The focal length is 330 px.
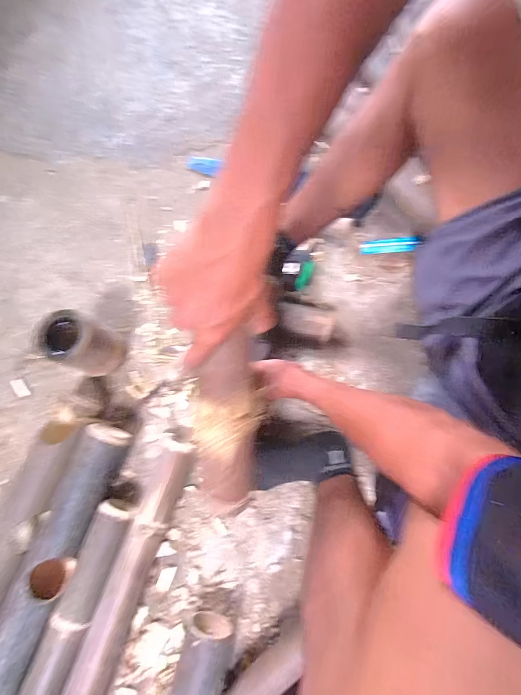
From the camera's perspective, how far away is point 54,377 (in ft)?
2.30

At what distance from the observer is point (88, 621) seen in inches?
20.80

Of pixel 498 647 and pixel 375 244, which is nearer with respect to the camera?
pixel 498 647

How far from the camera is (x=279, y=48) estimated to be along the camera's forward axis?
19.2 centimetres

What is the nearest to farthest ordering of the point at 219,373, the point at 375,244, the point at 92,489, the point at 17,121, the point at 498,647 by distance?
the point at 498,647 < the point at 219,373 < the point at 92,489 < the point at 375,244 < the point at 17,121

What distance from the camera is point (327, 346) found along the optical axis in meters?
0.67

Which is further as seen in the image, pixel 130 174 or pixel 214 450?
pixel 130 174

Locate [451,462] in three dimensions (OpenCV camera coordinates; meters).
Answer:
(0.171, 0.103, 0.298)

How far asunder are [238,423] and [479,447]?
23.0cm

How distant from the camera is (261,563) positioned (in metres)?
0.58

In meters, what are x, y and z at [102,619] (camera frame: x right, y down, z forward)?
(-0.236, 0.405, 0.497)

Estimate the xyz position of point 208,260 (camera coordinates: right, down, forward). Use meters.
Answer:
(-0.039, -0.065, 0.249)

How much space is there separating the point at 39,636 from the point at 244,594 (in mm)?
322

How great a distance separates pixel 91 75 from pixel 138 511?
1.13m

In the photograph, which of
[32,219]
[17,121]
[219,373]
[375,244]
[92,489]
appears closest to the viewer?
[219,373]

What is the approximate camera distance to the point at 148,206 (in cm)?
82.1

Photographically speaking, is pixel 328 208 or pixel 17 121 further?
pixel 17 121

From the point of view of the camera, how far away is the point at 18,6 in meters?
1.11

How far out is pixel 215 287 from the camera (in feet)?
0.86

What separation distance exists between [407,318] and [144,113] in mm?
864

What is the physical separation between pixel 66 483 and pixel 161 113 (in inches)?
36.33

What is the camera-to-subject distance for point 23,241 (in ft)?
2.62

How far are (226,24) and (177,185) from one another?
57.0 cm
